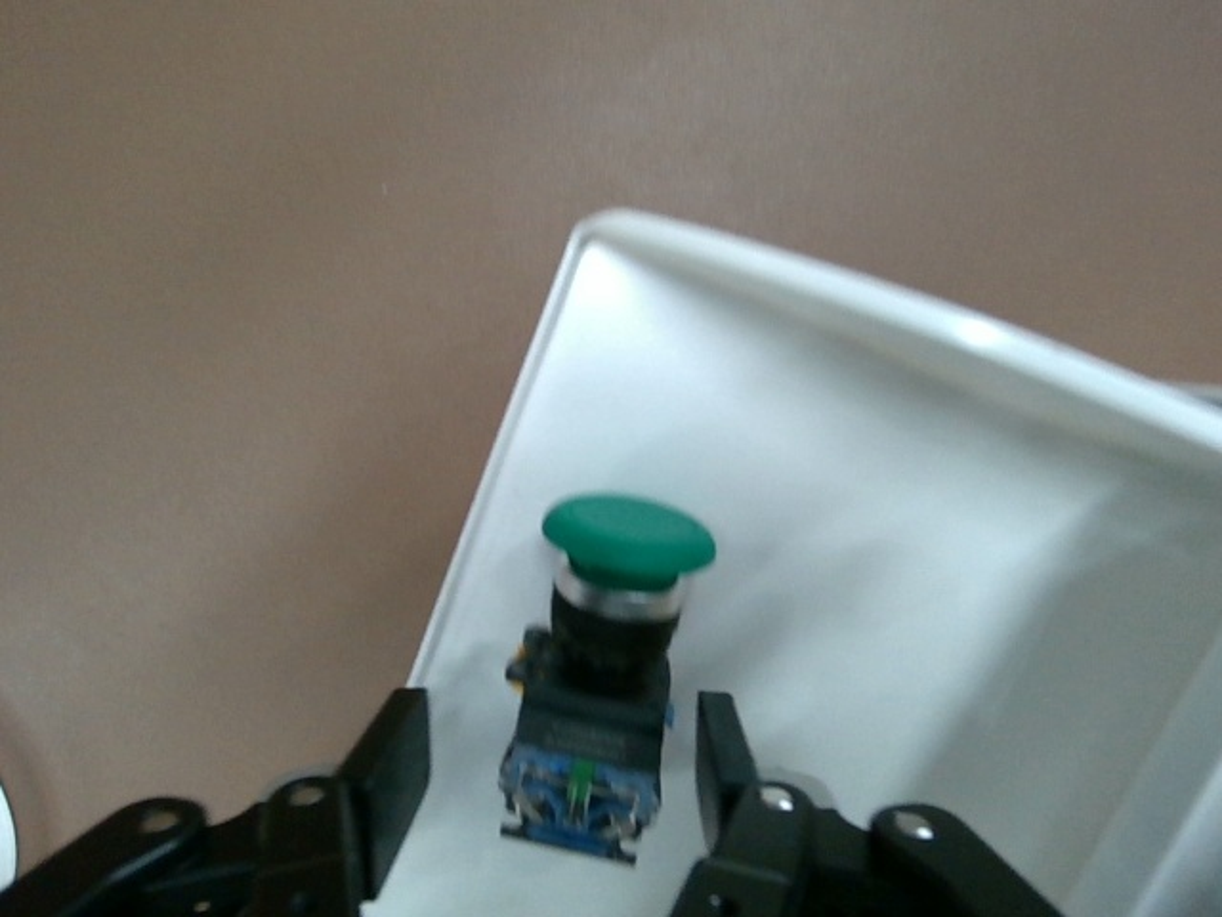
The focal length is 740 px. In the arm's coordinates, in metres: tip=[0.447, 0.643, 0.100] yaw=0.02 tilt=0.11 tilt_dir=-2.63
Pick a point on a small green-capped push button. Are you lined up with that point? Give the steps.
Small green-capped push button: pixel (625, 543)
Where the gripper would land: (567, 730)
Offset right in the image ≈ 0.013 m
Offset up in the image ≈ 0.040 m
Image right, in the arm's axes = (cos(yaw), sin(yaw)) = (cos(0.02), sin(0.02)) = (1.000, 0.020)
Image up, in the arm's axes = (-sin(yaw), cos(yaw)) = (-0.020, 1.000)
Move = offset right × image right + offset up × image up = 0.013 × (1.000, 0.020) + 0.040 × (-0.020, 1.000) = (0.012, 0.040) m
Goal = tip + move = (0.447, 0.643) + (0.012, 0.040) = (0.459, 0.683) m
Length of the move = √(0.012² + 0.040²) = 0.042 m
Lined up (within 0.02 m)? 0.042 ≥ 0.02, so no
